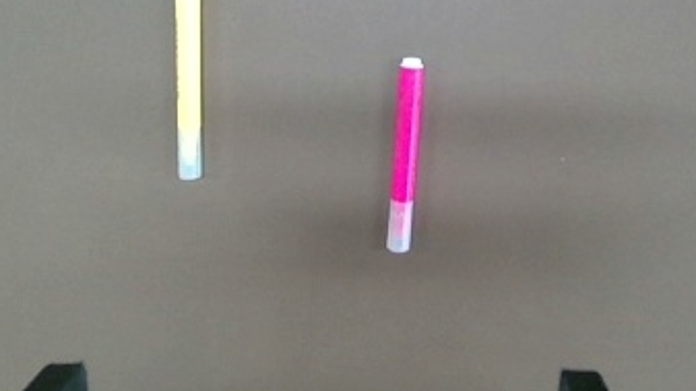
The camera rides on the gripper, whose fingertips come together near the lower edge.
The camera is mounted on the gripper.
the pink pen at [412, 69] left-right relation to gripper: Right.
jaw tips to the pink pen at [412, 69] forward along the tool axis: 38 centimeters.
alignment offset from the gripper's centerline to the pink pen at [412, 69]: 3 centimeters to the right, 3 centimeters up.
